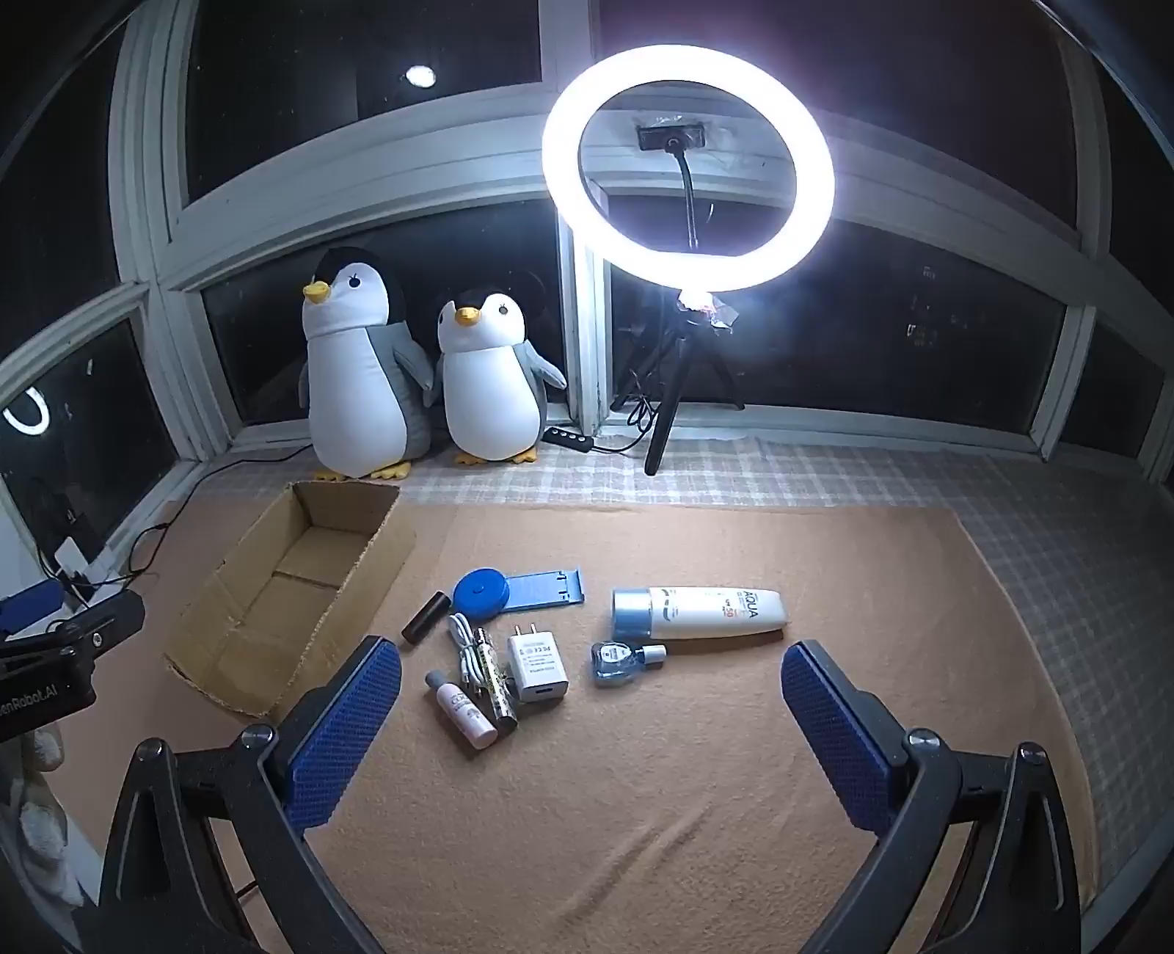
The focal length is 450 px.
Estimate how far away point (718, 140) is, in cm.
34.5
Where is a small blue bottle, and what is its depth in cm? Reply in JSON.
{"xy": [617, 664], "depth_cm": 32.0}
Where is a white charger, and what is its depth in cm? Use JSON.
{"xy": [540, 677], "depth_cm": 30.2}
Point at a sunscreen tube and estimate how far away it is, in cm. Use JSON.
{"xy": [658, 614], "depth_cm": 33.9}
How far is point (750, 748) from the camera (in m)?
0.273
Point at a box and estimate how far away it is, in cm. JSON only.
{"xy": [299, 591], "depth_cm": 39.2}
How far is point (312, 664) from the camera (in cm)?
27.6
